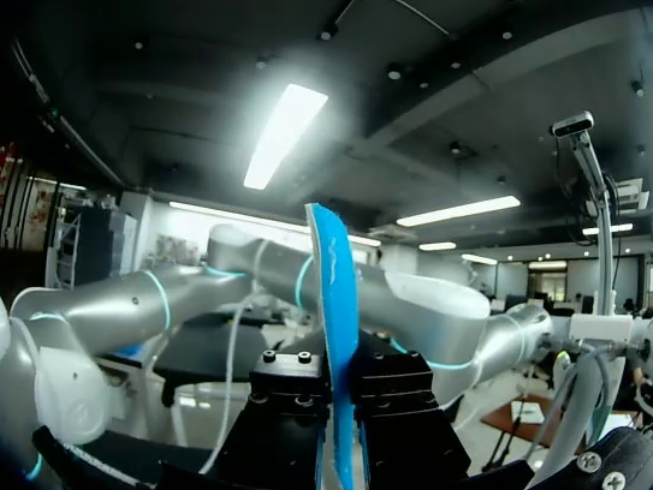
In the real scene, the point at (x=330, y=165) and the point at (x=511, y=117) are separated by 2.83m, point to point.
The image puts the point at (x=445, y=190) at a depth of 4.61m.
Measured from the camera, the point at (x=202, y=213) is 6.04m away.
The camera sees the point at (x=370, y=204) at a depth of 6.21m.
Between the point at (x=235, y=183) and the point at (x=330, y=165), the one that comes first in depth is the point at (x=330, y=165).
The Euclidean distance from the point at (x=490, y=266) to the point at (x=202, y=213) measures 8.14m.
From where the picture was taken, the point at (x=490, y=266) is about 6.32m away.
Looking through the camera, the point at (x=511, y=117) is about 2.21m away.
